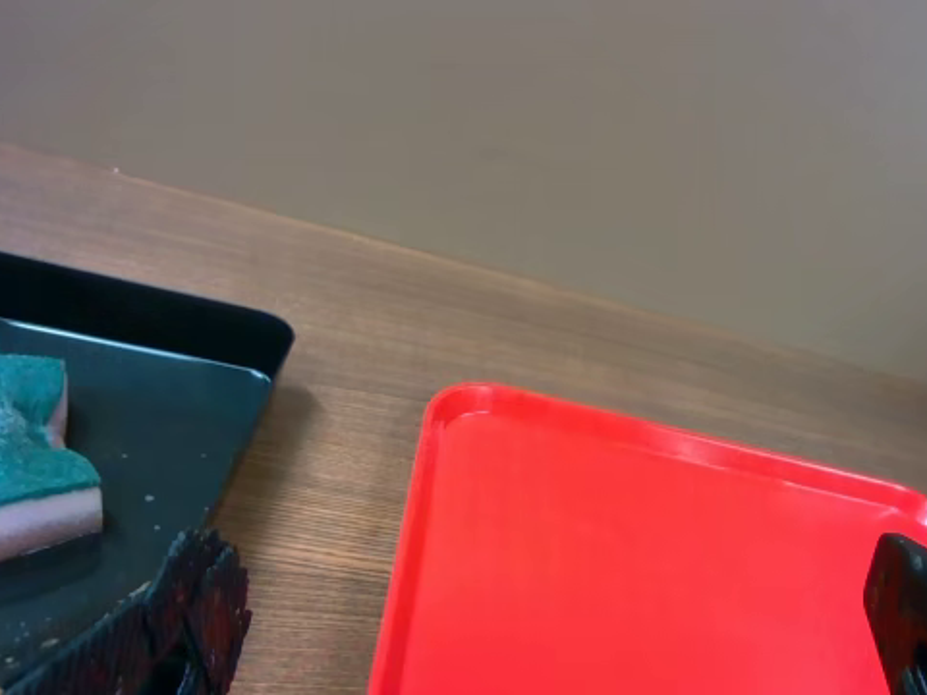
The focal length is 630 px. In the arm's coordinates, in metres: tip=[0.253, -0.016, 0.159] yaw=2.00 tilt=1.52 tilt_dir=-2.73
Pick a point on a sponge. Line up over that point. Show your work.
Sponge: at (20, 502)
Going straight down, the gripper lands: below the picture
Gap right in the picture ≈ -0.157 m
Gap up in the picture ≈ 0.102 m
Picture right, in the arm's axes = (cos(yaw), sin(yaw)) = (cos(2.00), sin(2.00)) = (-0.416, 0.909)
Picture up, in the arm's axes = (-sin(yaw), cos(yaw)) = (-0.909, -0.416)
Move = gap right × picture right + gap up × picture up = -0.157 × (-0.416, 0.909) + 0.102 × (-0.909, -0.416) = (-0.027, -0.185) m
Target = tip + move = (0.253, -0.016) + (-0.027, -0.185) = (0.226, -0.201) m
Length of the move = √((-0.027)² + (-0.185)²) = 0.187 m
Lined up to begin with (within 0.02 m)? 0.187 ≥ 0.02, so no
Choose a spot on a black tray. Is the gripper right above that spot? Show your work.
Black tray: at (174, 356)
Going straight down, the gripper lands: below the picture
Gap right in the picture ≈ -0.174 m
Gap up in the picture ≈ 0.242 m
Picture right, in the arm's axes = (cos(yaw), sin(yaw)) = (cos(2.00), sin(2.00)) = (-0.416, 0.909)
Picture up, in the arm's axes = (-sin(yaw), cos(yaw)) = (-0.909, -0.416)
Move = gap right × picture right + gap up × picture up = -0.174 × (-0.416, 0.909) + 0.242 × (-0.909, -0.416) = (-0.148, -0.259) m
Target = tip + move = (0.253, -0.016) + (-0.148, -0.259) = (0.105, -0.275) m
Length of the move = √((-0.148)² + (-0.259)²) = 0.298 m
Lined up (within 0.02 m)? 0.298 ≥ 0.02, so no
